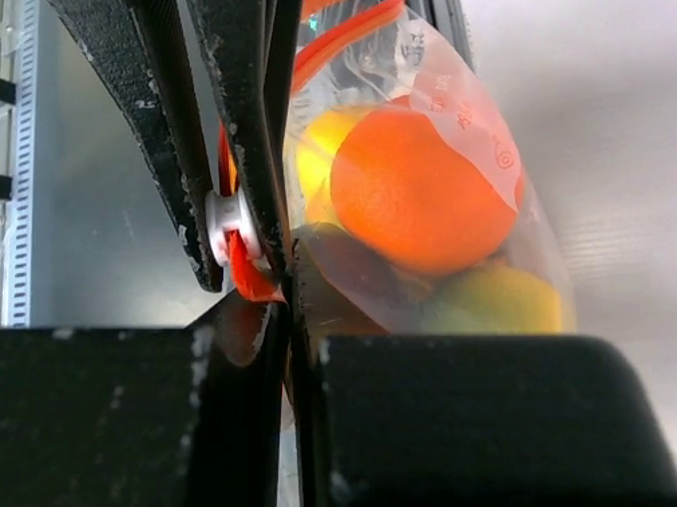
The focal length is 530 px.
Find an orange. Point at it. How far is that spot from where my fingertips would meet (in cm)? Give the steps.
Where the fingertips would meet: at (285, 247), depth ≈ 14.9 cm
Orange: at (407, 193), depth ≈ 26.0 cm
Ahead = object depth − fingertip depth = 26.0 − 14.9 = 11.1 cm
Right of the fingertips ≈ 6.0 cm
Down from the fingertips ≈ -1.4 cm
Straight-line distance = √(ahead² + right² + down²) = √(11.1² + 6.0² + (-1.4)²) = 12.7 cm
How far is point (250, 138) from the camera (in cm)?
11.4
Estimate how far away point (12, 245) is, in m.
0.530
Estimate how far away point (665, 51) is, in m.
0.323
